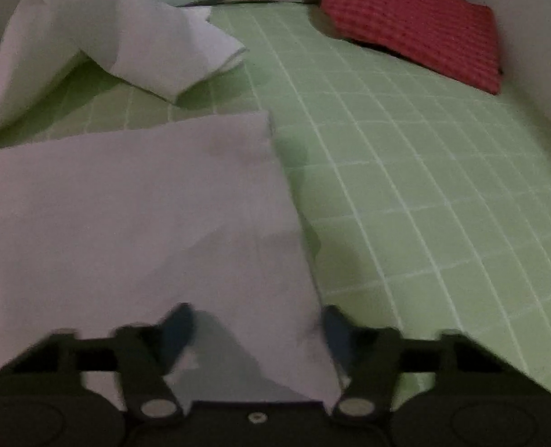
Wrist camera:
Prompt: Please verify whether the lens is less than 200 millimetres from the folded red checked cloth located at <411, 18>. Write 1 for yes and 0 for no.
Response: 0

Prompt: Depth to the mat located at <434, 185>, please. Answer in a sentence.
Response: Measured from the camera, the mat located at <434, 185> is 220 millimetres away.

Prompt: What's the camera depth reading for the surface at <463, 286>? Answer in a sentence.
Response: The camera sees the surface at <463, 286> at a depth of 171 millimetres.

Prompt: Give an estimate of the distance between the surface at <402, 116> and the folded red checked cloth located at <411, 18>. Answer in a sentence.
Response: Going straight from the surface at <402, 116> to the folded red checked cloth located at <411, 18> covers 199 millimetres.

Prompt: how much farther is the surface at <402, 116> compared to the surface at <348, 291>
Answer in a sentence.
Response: From the viewpoint, the surface at <402, 116> is farther than the surface at <348, 291> by approximately 106 millimetres.

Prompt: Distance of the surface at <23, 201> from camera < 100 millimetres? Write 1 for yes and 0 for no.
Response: 0

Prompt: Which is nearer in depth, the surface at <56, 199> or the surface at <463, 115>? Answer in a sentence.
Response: Comparing the surface at <56, 199> with the surface at <463, 115>, the nearer to the camera is the surface at <56, 199>.

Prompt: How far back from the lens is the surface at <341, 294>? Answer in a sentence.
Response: Seen from the camera, the surface at <341, 294> lies at a depth of 163 millimetres.

